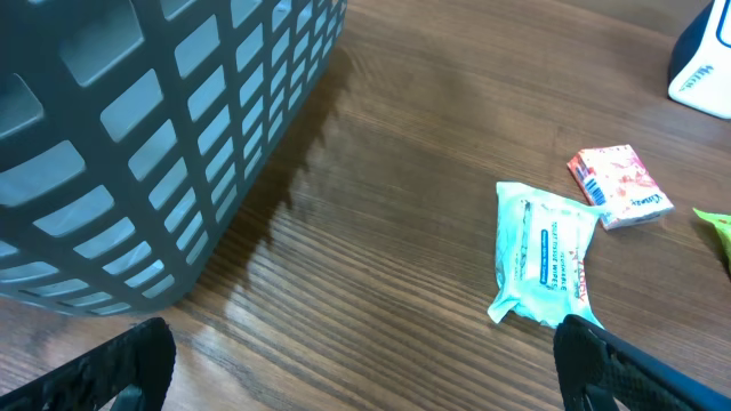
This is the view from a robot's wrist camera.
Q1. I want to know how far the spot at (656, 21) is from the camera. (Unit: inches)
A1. 20.9

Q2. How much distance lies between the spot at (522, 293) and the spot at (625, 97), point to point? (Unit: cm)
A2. 33.9

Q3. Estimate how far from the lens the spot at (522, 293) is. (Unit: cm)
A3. 24.5

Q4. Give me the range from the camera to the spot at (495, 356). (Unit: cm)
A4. 25.5

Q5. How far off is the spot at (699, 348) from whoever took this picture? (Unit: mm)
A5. 276

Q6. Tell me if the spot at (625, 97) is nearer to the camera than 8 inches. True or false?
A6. False.

